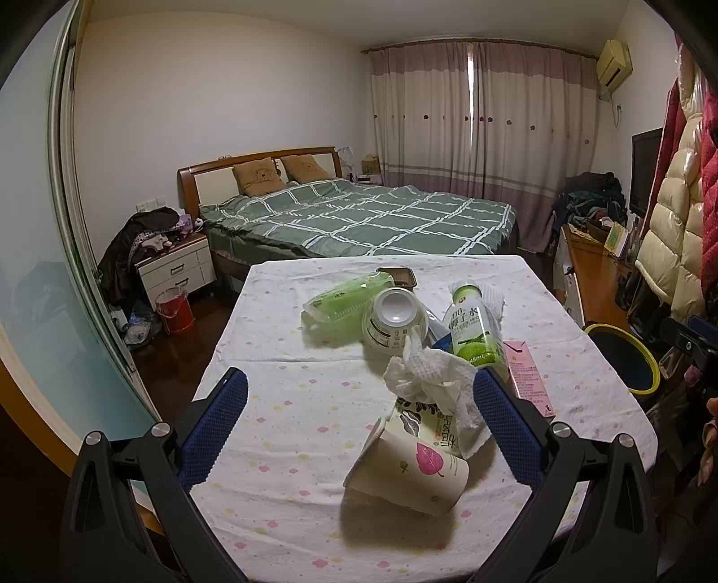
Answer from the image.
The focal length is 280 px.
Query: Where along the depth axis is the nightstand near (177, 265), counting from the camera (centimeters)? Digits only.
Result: 165.8
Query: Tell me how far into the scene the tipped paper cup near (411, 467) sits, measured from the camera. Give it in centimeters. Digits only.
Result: 16.7
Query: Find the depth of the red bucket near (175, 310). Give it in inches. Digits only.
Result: 60.2
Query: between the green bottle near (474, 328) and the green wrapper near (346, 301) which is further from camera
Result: green wrapper
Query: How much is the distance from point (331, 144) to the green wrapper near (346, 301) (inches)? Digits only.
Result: 128.5
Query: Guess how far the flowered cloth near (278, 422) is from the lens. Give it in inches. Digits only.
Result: 10.9
